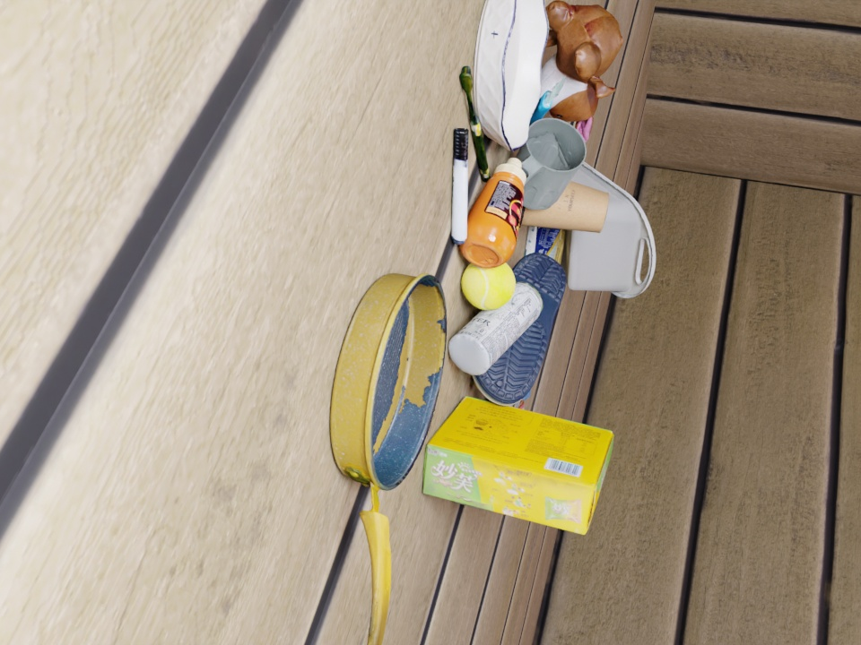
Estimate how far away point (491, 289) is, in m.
0.968
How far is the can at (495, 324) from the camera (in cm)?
103.4
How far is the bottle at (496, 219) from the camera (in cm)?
97.6
